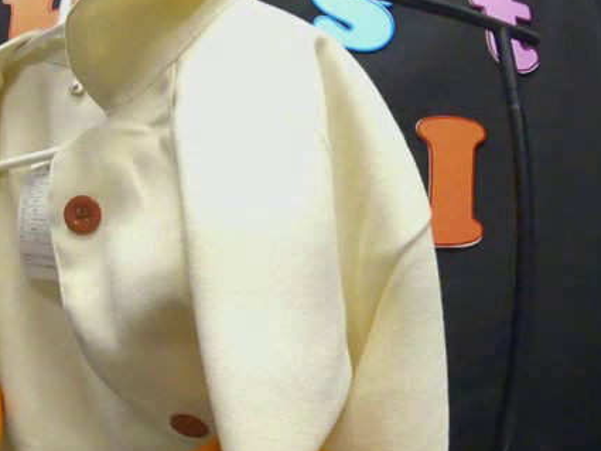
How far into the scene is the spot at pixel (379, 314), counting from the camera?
6.7 in
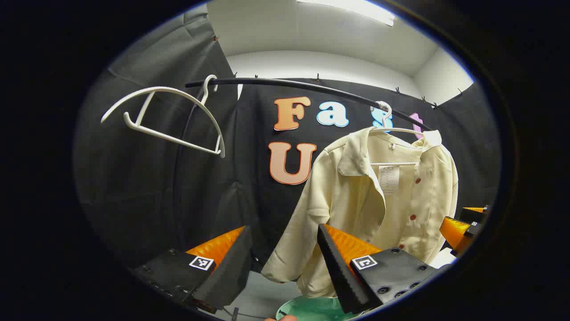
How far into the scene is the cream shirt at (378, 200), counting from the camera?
8.8 in
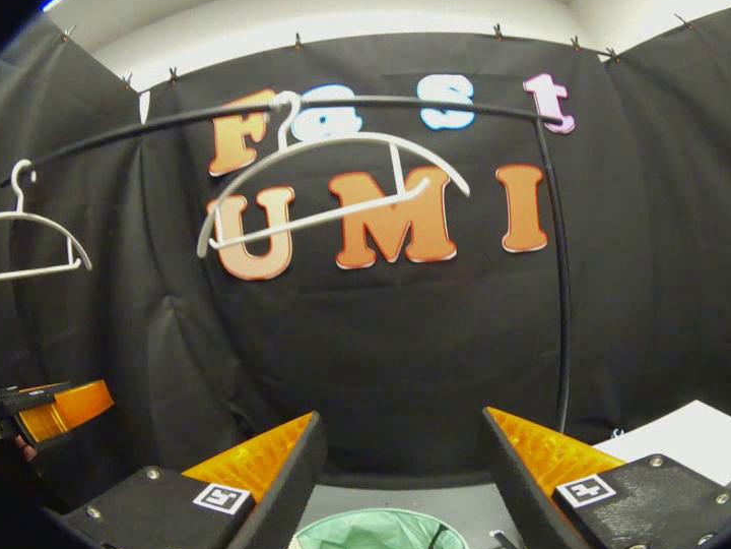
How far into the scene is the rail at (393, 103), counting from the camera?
16.2 in
